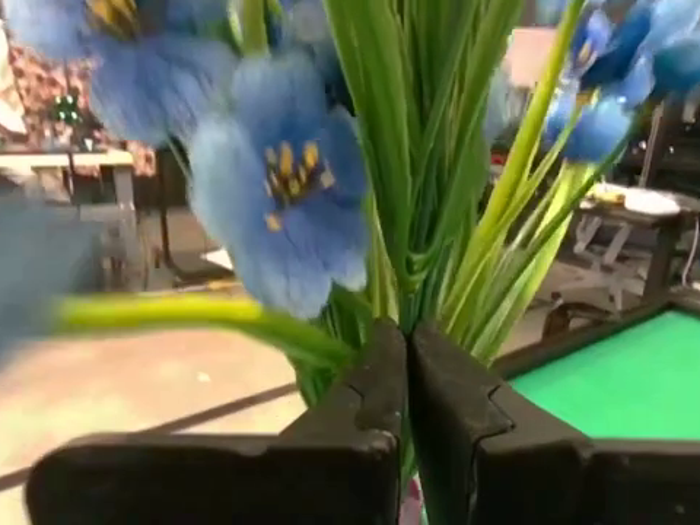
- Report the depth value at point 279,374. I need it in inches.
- 79.2 in.
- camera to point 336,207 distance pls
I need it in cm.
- 10.8 cm.
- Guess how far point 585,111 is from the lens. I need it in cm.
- 15.2 cm.
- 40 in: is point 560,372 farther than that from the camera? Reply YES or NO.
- NO.
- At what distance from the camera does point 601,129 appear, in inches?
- 6.0 in.
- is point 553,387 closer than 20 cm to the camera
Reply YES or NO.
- NO.
